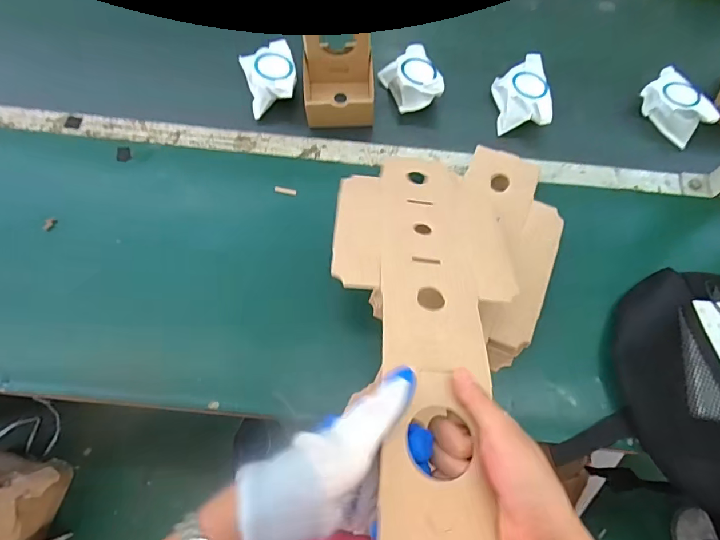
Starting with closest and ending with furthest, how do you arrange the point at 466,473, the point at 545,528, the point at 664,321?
the point at 545,528, the point at 466,473, the point at 664,321

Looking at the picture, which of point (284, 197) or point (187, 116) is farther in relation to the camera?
point (187, 116)

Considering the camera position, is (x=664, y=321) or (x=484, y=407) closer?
(x=484, y=407)

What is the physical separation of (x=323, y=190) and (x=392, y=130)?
0.167 meters

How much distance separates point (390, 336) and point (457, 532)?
15.2 centimetres

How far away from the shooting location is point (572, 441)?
0.493 meters

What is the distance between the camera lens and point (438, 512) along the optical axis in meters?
0.308

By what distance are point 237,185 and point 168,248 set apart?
0.124 meters

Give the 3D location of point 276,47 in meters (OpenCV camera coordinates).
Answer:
(-0.125, -0.340, 0.699)

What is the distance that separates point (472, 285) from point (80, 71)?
1.020 meters

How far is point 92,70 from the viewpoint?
104.0 cm

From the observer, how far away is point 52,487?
1.070 meters

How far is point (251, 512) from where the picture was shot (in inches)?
11.24

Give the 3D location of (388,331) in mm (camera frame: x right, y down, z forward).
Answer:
(25, 53, 387)

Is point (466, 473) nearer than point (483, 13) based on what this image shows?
Yes

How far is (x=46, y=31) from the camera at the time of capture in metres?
0.972

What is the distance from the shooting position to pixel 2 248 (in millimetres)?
605

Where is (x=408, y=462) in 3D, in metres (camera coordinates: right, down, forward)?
(0.035, 0.137, 0.319)

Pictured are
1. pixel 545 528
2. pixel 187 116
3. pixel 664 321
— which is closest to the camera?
pixel 545 528

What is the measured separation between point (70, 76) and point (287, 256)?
0.759 m

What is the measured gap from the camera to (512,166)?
609mm

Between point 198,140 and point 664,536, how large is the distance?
143.9cm

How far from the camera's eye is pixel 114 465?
3.938 feet
